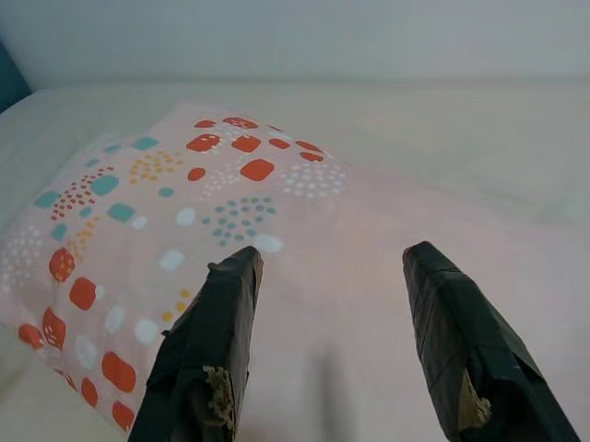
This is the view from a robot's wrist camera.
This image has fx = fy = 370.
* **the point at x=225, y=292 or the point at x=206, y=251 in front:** point at x=225, y=292
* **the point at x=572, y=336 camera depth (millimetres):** 256
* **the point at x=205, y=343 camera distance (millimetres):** 67
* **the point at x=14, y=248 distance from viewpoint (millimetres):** 370
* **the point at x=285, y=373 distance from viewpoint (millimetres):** 247
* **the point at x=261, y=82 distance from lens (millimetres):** 834
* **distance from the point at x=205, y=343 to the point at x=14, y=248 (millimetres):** 403
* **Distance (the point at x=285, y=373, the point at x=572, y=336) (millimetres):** 197
